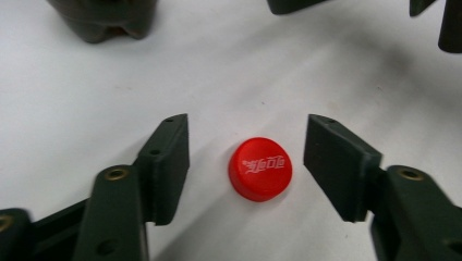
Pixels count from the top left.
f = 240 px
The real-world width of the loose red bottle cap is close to 3 centimeters.
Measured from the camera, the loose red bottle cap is 11 centimeters away.
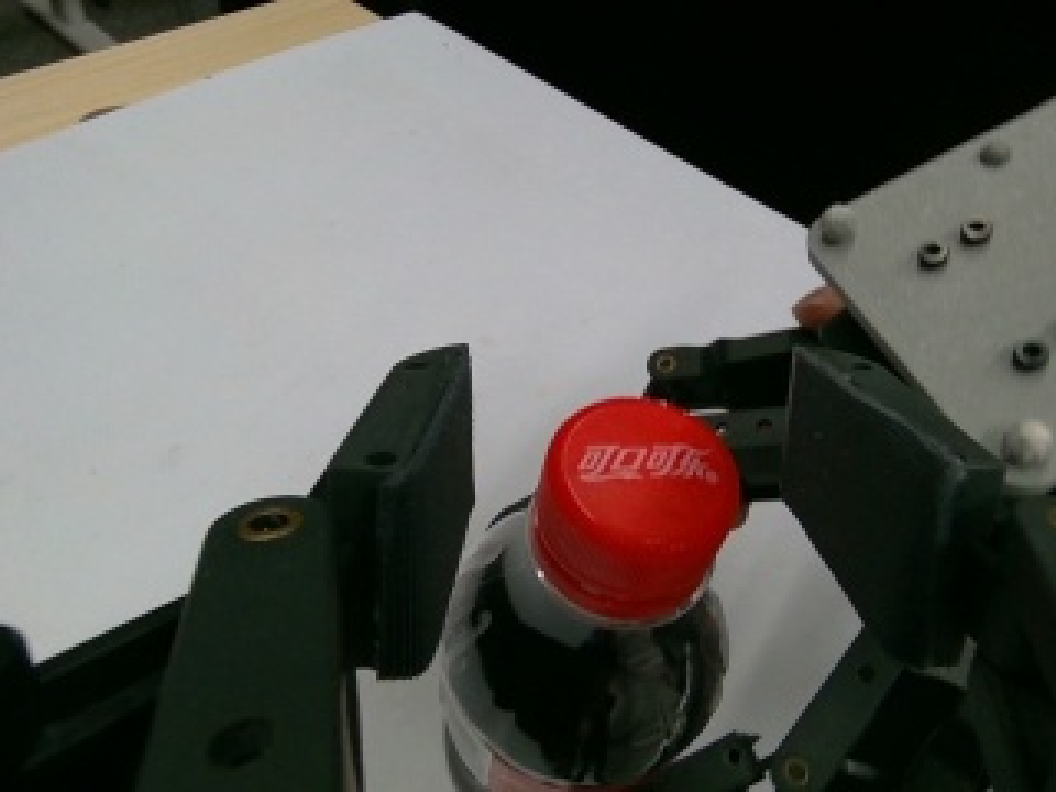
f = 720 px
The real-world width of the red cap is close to 3 centimeters.
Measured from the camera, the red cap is 10 centimeters away.
